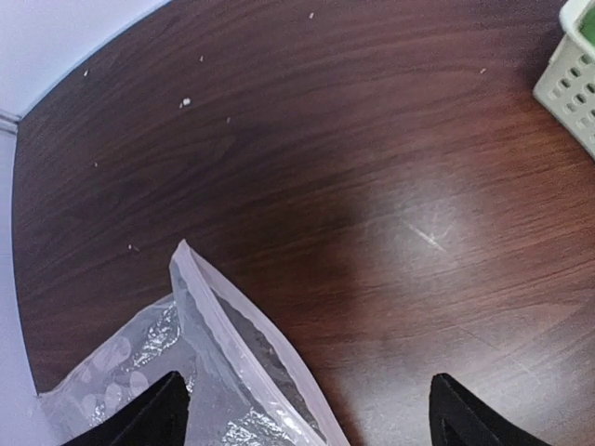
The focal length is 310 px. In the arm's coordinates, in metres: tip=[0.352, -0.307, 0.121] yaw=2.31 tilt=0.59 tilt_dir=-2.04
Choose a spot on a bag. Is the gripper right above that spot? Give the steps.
Bag: at (257, 395)
Spot straight below the gripper: (347, 332)
Offset right in the image ~ -0.048 m
Offset up in the image ~ -0.033 m
Image right, in the arm's axes = (cos(yaw), sin(yaw)) = (cos(2.31), sin(2.31)) = (-0.674, 0.739)
Image up, in the arm's axes = (-sin(yaw), cos(yaw)) = (-0.739, -0.674)
Move = offset right * image right + offset up * image up = -0.048 * (-0.674, 0.739) + (-0.033) * (-0.739, -0.674) = (0.057, -0.013) m
New position = tip + move = (0.352, -0.307) + (0.057, -0.013) = (0.409, -0.320) m
Length of the move = sqrt(0.057**2 + (-0.013)**2) = 0.058 m
Lined up (within 0.02 m)? 0.058 >= 0.02, so no
